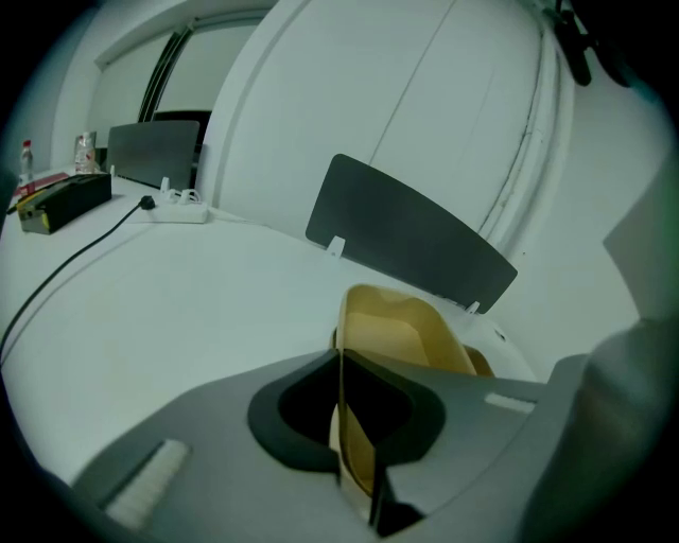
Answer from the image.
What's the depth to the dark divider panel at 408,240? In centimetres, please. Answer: 42.4 centimetres
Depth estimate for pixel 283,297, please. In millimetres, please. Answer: 250 millimetres
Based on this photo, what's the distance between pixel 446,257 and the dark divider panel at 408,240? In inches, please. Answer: 5.6 inches
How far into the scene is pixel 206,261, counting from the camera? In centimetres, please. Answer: 23.4 centimetres
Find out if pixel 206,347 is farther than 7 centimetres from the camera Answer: Yes
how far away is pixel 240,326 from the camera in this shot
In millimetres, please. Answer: 177 millimetres
